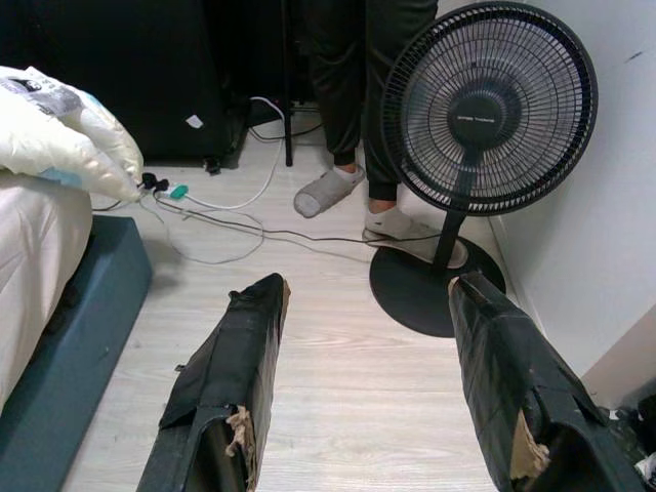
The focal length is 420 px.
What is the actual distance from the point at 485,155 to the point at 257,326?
707 millimetres

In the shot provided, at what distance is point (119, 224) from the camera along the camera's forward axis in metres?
0.865

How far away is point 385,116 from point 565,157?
0.295m

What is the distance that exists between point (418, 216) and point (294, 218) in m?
0.350

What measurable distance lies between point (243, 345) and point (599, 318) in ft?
2.484

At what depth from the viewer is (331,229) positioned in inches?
45.32

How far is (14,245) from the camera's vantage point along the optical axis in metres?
0.572

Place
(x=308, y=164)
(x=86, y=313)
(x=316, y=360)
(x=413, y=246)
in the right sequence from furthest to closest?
1. (x=308, y=164)
2. (x=413, y=246)
3. (x=316, y=360)
4. (x=86, y=313)

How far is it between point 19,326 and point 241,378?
2.158 ft

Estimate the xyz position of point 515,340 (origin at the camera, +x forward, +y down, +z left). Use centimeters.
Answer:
(7.4, 1.8, -3.3)

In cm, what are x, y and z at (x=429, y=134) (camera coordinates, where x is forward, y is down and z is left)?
(73.4, -18.2, -17.7)

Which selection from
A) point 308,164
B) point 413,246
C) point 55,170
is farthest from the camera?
point 308,164

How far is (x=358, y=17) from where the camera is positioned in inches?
35.66

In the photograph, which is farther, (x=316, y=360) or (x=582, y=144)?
(x=316, y=360)

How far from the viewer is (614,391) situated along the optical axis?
0.731 meters

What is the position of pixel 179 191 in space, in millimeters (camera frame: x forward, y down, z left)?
(1244, -141, 446)

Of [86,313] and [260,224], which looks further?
[260,224]

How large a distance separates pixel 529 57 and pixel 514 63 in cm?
2.2

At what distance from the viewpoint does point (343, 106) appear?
1.067 metres

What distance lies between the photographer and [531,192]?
2.216ft

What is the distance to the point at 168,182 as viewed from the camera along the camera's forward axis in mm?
1258

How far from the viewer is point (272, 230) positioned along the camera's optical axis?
1.150 metres
